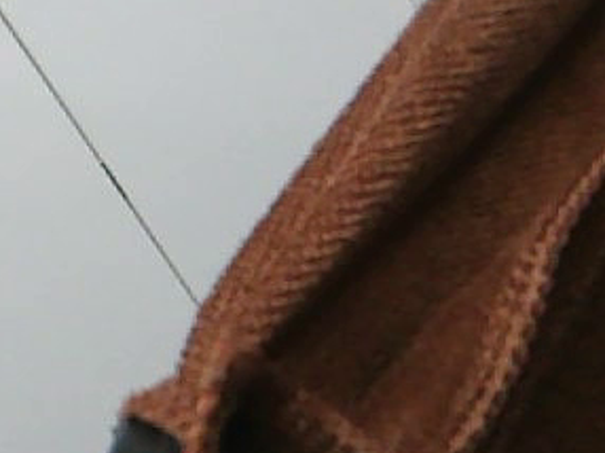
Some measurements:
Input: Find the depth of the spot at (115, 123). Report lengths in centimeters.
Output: around 94.4 centimeters
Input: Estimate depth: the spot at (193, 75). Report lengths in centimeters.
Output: around 97.9 centimeters
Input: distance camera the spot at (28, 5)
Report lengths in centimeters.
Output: around 87.8 centimeters
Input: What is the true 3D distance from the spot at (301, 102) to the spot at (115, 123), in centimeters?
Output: around 20.5 centimeters
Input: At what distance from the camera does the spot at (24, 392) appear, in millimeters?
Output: around 948 millimeters
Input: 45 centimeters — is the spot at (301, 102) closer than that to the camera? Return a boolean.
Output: false
